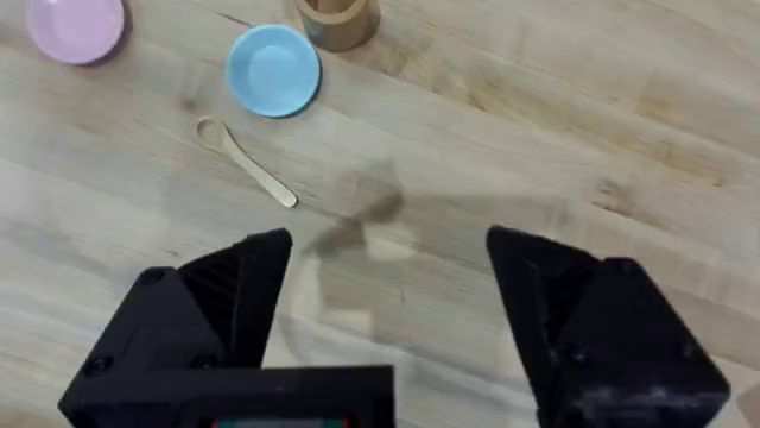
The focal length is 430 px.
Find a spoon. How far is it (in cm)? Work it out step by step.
Position in the image: (244, 161)
Opposite edges: (199, 117), (289, 207)
Size in pixels = sqrt((289 - 199)^2 + (207 - 117)^2) = 127 px
Physical size ≈ 11.2 cm
Distance from the camera = focal length * physical size / size in pixels = 430 * 11.2 / 127 = 37.9 cm
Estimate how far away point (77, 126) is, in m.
0.377
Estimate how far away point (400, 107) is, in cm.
38.8
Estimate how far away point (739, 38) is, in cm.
40.2
